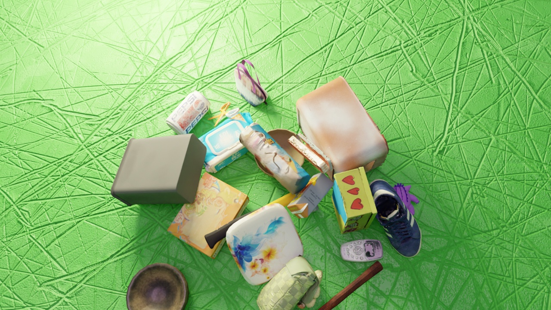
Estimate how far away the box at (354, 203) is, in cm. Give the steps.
Edges: (344, 171), (360, 229)
True span across the view ≈ 15.7 cm
Span in the image = √((360 - 344)² + (229 - 171)²) = 60 px
Focal length ≈ 390 px
Distance = focal length × true span / span in the image = 390 × 15.7 / 60 = 102.0 cm
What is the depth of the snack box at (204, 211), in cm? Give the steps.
Edges: (227, 183), (189, 245)
True span across the view ≈ 20.4 cm
Span in the image = √((227 - 189)² + (245 - 183)²) = 73 px
Distance = focal length × true span / span in the image = 390 × 20.4 / 73 = 109.0 cm
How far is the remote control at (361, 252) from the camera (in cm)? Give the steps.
Edges: (340, 252), (382, 249)
True span across the view ≈ 11.5 cm
Span in the image = √((382 - 340)² + (252 - 249)²) = 42 px
Distance = focal length × true span / span in the image = 390 × 11.5 / 42 = 106.8 cm
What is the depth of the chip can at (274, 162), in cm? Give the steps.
Edges: (243, 129), (302, 189)
True span across the view ≈ 23.1 cm
Span in the image = √((302 - 243)² + (189 - 129)²) = 84 px
Distance = focal length × true span / span in the image = 390 × 23.1 / 84 = 107.2 cm
